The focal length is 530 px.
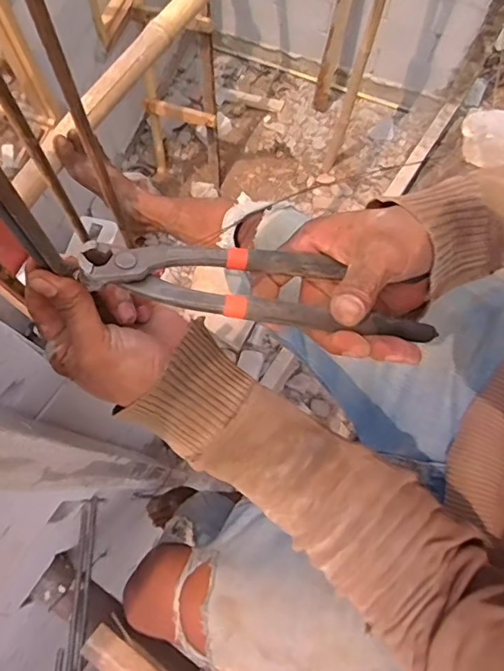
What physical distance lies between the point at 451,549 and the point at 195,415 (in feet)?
0.670

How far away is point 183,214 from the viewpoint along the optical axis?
34.12 inches

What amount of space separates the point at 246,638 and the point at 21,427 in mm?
343

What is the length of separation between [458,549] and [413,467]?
144mm

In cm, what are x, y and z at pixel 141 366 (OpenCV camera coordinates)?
(-6.8, 1.9, 32.4)

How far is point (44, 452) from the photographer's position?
1.032 ft

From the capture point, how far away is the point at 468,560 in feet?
1.226

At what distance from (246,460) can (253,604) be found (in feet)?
0.803

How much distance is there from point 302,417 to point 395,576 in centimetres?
12.2

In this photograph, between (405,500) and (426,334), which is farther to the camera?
(405,500)

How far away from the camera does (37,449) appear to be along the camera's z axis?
0.304m

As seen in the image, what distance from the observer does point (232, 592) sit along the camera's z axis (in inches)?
21.09

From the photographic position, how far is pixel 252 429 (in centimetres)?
36.0

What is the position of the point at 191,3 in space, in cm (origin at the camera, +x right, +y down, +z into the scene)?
(-12.1, -66.2, 102.2)

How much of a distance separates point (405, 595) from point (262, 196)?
2679 mm

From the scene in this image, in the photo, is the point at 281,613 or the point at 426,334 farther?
the point at 281,613

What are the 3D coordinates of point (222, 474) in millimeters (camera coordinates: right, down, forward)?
(-20, 95, 365)

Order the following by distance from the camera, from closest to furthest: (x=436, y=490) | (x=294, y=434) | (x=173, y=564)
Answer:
(x=294, y=434)
(x=436, y=490)
(x=173, y=564)

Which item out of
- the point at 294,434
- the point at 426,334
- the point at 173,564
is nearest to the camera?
the point at 426,334

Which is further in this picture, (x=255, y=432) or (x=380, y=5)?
(x=380, y=5)

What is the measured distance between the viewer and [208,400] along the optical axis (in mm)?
350

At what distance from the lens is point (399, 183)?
8.539 ft

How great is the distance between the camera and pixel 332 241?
33.8cm
